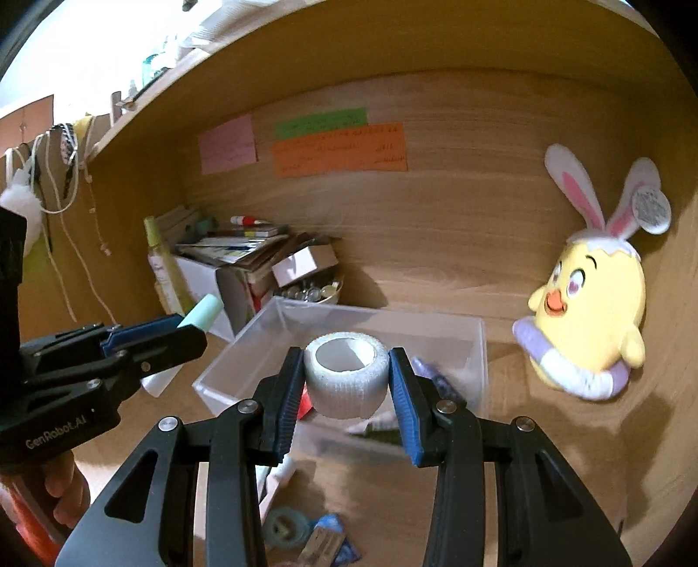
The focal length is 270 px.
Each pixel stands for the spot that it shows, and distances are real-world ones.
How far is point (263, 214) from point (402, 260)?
0.809ft

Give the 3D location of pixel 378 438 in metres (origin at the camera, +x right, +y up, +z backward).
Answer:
(0.028, -0.123, -0.199)

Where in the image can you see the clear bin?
(477, 350)

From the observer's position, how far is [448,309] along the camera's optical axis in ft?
1.275

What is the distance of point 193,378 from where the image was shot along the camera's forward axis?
1.085ft

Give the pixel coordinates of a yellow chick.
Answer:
(589, 305)

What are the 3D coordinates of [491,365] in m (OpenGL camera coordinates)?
(0.185, -0.094, -0.292)

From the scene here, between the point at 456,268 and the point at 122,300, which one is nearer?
the point at 456,268

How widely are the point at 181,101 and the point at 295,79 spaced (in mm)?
146

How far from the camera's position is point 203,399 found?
0.227 m

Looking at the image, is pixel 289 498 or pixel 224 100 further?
pixel 224 100

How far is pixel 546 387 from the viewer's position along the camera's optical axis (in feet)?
0.784

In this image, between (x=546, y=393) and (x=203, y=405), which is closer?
(x=546, y=393)

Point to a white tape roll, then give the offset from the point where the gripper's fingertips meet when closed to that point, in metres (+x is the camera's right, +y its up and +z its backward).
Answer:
(345,375), offset (0.000, 0.003, 0.027)

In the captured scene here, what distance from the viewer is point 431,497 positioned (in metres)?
0.173

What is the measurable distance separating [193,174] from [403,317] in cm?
49.0

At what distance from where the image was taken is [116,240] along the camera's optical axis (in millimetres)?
362

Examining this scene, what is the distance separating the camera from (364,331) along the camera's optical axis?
31.6 centimetres

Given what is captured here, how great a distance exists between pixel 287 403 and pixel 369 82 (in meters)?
0.357

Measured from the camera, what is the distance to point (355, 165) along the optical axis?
338 mm
